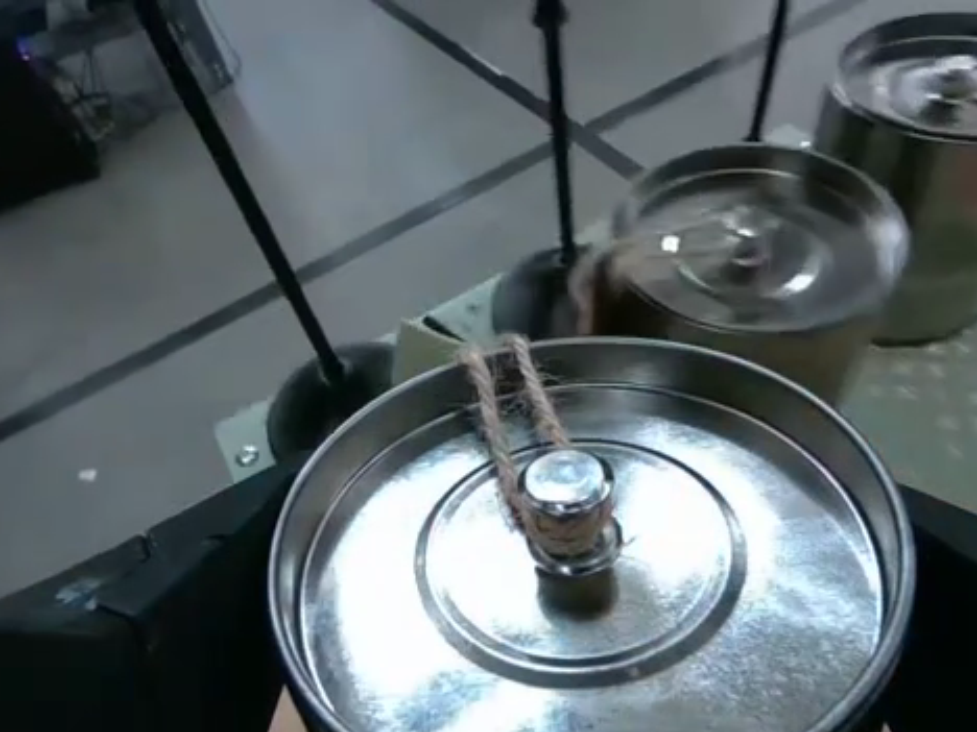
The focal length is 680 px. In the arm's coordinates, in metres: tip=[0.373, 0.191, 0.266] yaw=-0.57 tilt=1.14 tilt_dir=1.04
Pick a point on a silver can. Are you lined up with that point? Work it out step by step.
Silver can: pixel (963, 86)
Where the gripper would land if lowered vertically: (568, 498)
Error right in the picture ≈ 0.145 m
Error up in the picture ≈ 0.169 m
Picture right, in the arm's axes = (cos(yaw), sin(yaw)) = (cos(-0.57), sin(-0.57)) = (0.842, -0.540)
Picture up, in the arm's axes = (-sin(yaw), cos(yaw)) = (0.540, 0.842)
Move = error right × picture right + error up × picture up = 0.145 × (0.842, -0.540) + 0.169 × (0.540, 0.842) = (0.213, 0.064) m
New position = tip + move = (0.373, 0.191) + (0.213, 0.064) = (0.586, 0.255) m
Length of the move = √(0.213² + 0.064²) = 0.222 m
Lined up (within 0.02 m)? 0.222 ≥ 0.02, so no
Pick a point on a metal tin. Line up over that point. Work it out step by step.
Metal tin: pixel (717, 645)
Where the gripper would land if lowered vertically: (568, 498)
Error right in the picture ≈ 0.015 m
Error up in the picture ≈ -0.031 m
Picture right, in the arm's axes = (cos(yaw), sin(yaw)) = (cos(-0.57), sin(-0.57)) = (0.842, -0.540)
Picture up, in the arm's axes = (-sin(yaw), cos(yaw)) = (0.540, 0.842)
Move = error right × picture right + error up × picture up = 0.015 × (0.842, -0.540) + (-0.031) × (0.540, 0.842) = (-0.004, -0.034) m
New position = tip + move = (0.373, 0.191) + (-0.004, -0.034) = (0.369, 0.157) m
Length of the move = √((-0.004)² + (-0.034)²) = 0.034 m
Lined up before moving (within 0.02 m)? 0.034 ≥ 0.02, so no
